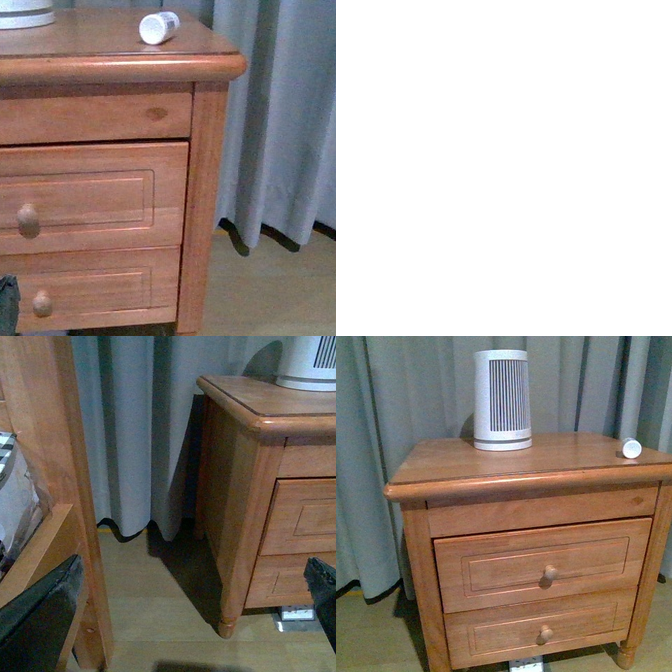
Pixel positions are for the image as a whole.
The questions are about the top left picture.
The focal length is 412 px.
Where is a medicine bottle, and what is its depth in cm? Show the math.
Position in the image: (158, 28)
Edges: (154, 13), (164, 41)
Span in the image = √((164 − 154)² + (41 − 13)²) = 30 px
Actual span ≈ 3.0 cm
Distance from the camera = focal length × actual span ÷ span in the image = 412 × 3.0 ÷ 30 = 41.2 cm
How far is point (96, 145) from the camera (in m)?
0.456
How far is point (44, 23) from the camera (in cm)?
57.6
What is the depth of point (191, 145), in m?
0.468
